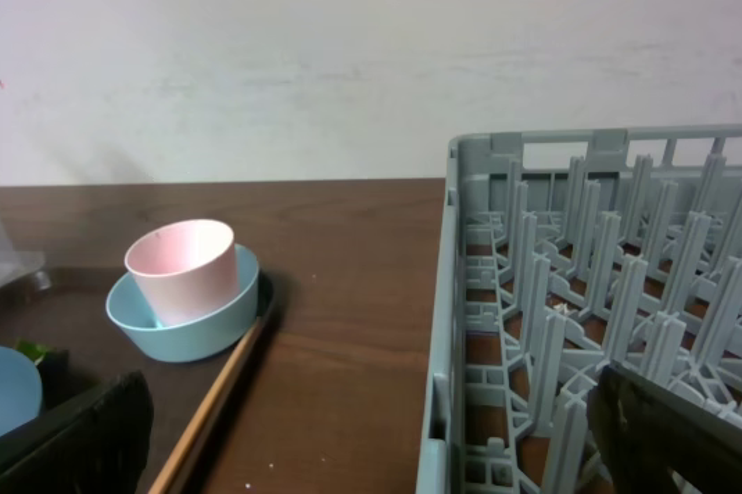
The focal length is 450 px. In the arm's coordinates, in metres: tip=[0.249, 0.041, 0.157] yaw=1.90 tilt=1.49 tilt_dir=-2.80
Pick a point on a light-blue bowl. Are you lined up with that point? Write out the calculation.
Light-blue bowl: at (187, 342)
Where the gripper would land, going straight down: below the picture
Error right in the picture ≈ -0.145 m
Error up in the picture ≈ 0.179 m
Picture right, in the arm's axes = (cos(yaw), sin(yaw)) = (cos(1.90), sin(1.90)) = (-0.323, 0.946)
Picture up, in the arm's axes = (-sin(yaw), cos(yaw)) = (-0.946, -0.323)
Move = error right × picture right + error up × picture up = -0.145 × (-0.323, 0.946) + 0.179 × (-0.946, -0.323) = (-0.122, -0.195) m
Goal = tip + move = (0.249, 0.041) + (-0.122, -0.195) = (0.127, -0.154) m
Distance to move = √((-0.122)² + (-0.195)²) = 0.230 m
Lined up (within 0.02 m)? 0.230 ≥ 0.02, so no
